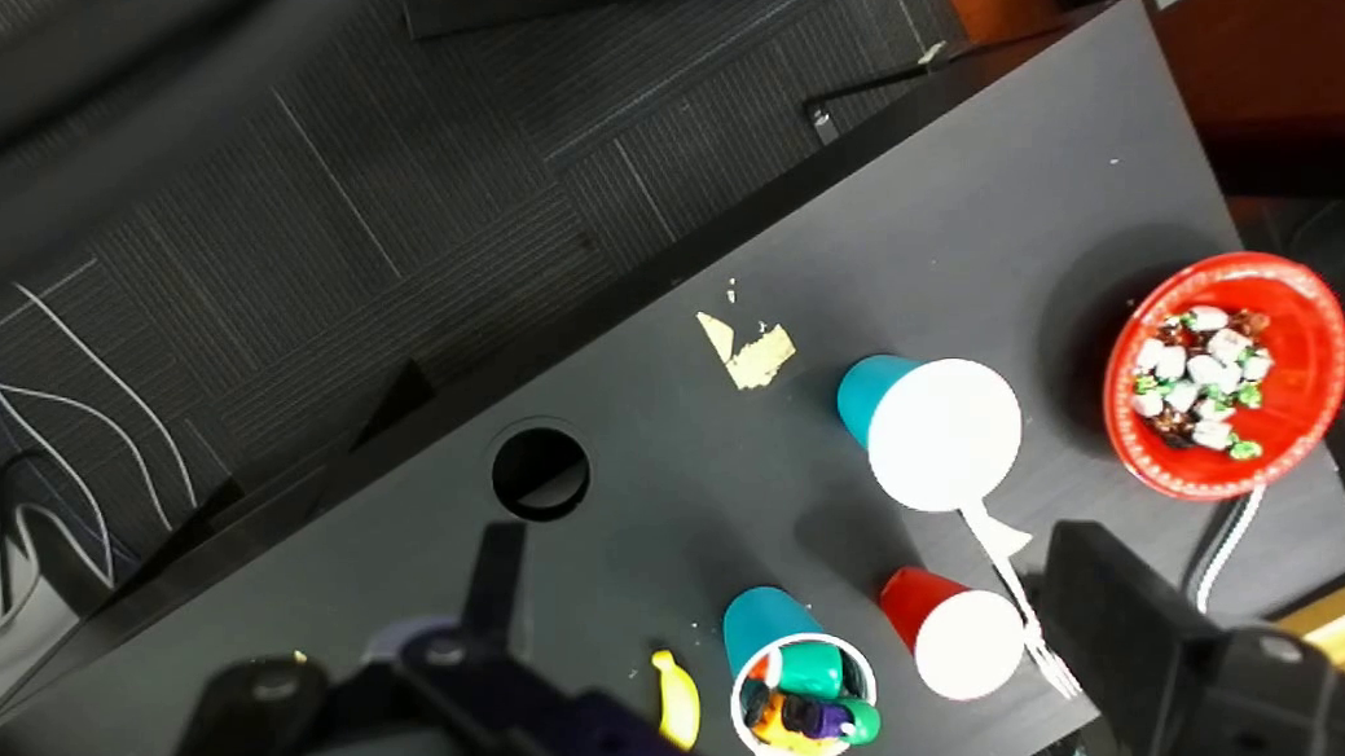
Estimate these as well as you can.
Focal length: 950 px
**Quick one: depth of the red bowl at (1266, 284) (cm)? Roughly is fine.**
~66 centimetres.

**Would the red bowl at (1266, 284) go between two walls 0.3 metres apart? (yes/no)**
Yes.

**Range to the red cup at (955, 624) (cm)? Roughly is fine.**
~64 centimetres.

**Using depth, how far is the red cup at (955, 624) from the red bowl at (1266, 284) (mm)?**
~322 millimetres.

